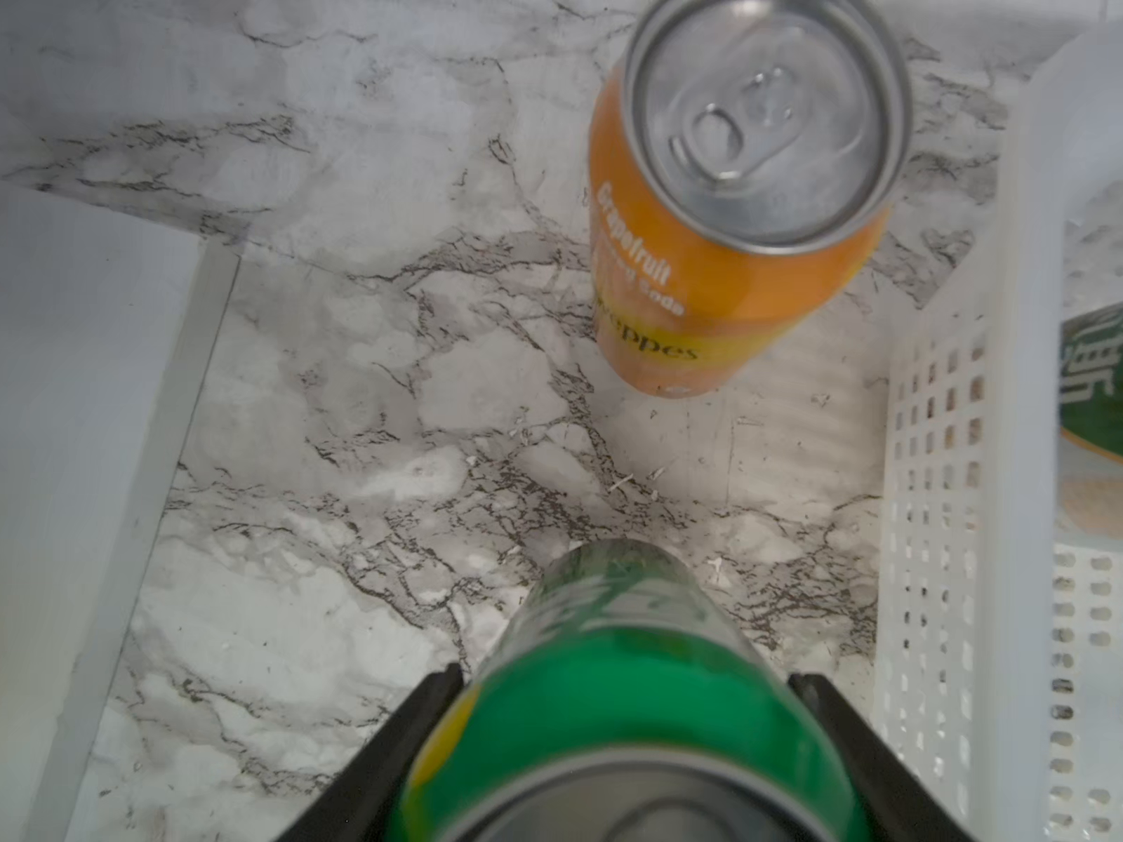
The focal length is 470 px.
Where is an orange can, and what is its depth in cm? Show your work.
Pixel: (752, 107)
Opposite edges: (590, 198), (888, 198)
Size in the image = 888 - 590 = 298 px
Real size: about 5.6 cm
Depth = focal length * real size / size in the image = 470 * 5.6 / 298 = 8.8 cm
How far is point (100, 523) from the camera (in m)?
0.166
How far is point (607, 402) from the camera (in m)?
0.194
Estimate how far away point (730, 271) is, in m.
0.087
